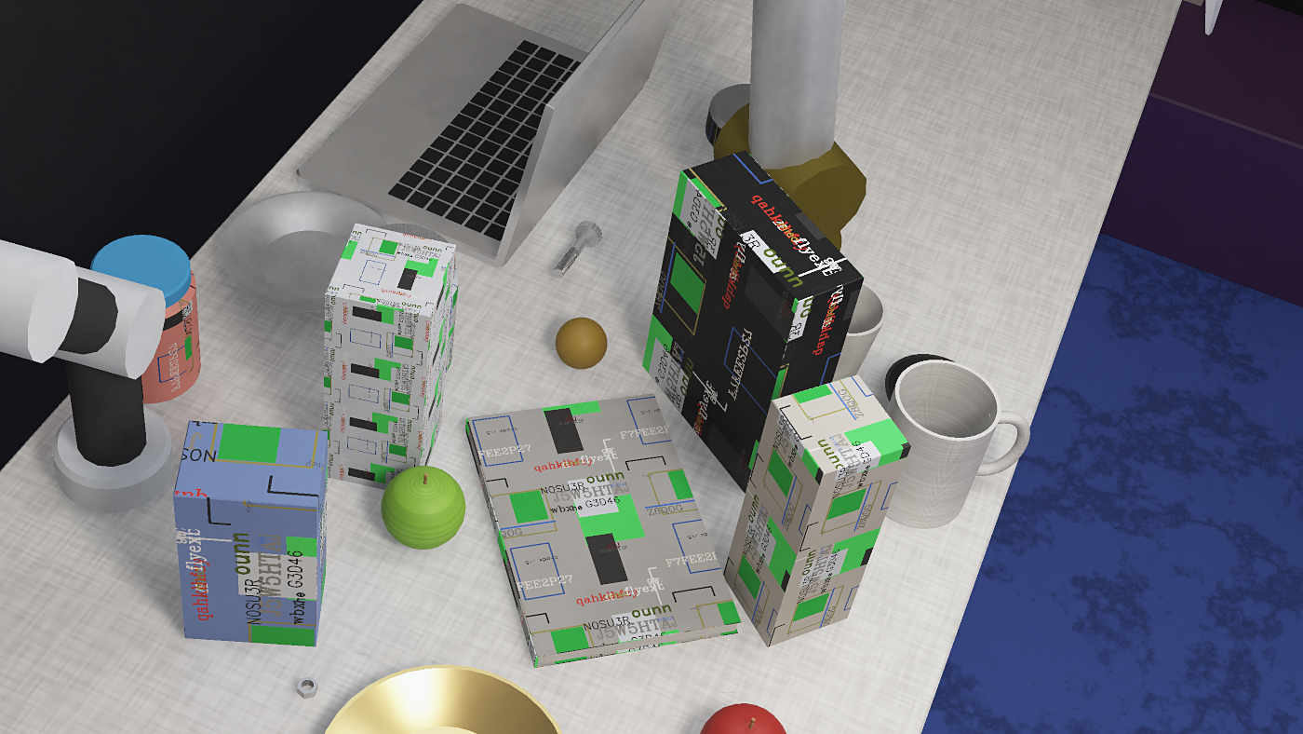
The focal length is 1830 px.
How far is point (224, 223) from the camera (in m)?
1.574
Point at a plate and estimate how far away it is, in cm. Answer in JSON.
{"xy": [291, 246], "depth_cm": 156.0}
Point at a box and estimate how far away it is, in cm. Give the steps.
Pixel: (251, 532)
Edges: (175, 528), (326, 538)
Apparent size = sqrt((326 - 175)^2 + (538 - 528)^2) = 151 px
Physical size: about 9.7 cm
Depth = focal length * physical size / apparent size = 1830 * 9.7 / 151 = 117.6 cm
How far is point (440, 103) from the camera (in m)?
1.702
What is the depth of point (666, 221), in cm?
165.3
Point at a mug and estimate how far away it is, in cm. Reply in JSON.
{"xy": [940, 458], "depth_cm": 138.7}
